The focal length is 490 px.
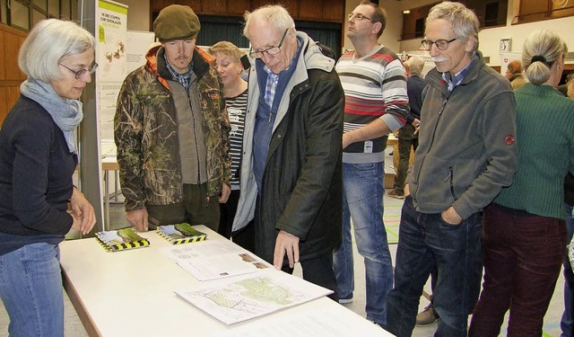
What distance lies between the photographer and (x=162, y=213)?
2.11 m

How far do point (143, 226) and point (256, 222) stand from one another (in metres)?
0.55

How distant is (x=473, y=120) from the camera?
175cm

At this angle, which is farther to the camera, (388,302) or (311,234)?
(388,302)

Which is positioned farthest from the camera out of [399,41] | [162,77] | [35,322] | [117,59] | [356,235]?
[399,41]

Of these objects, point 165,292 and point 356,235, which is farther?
point 356,235

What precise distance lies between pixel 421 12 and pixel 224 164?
41.8 ft

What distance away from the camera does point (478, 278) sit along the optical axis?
6.27 feet

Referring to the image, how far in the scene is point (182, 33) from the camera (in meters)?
2.04

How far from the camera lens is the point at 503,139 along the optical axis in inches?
67.6

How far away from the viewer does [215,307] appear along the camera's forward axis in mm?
1235

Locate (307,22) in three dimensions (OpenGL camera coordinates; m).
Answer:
(0.58, 4.22, -14.23)

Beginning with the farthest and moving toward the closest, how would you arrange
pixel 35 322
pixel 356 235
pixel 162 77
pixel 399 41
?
pixel 399 41
pixel 356 235
pixel 162 77
pixel 35 322

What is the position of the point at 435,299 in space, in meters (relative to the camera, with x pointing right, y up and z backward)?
(0.58, -0.51, -1.93)

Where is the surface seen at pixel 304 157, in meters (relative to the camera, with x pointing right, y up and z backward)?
(0.06, 0.04, -1.74)

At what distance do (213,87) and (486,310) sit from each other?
152 centimetres

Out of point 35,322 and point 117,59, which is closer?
point 35,322

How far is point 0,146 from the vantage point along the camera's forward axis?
128cm

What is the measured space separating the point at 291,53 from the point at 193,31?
555 millimetres

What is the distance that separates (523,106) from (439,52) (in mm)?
390

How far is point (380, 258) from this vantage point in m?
2.55

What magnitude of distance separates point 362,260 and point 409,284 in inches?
72.1

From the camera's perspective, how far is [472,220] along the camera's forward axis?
1854 millimetres
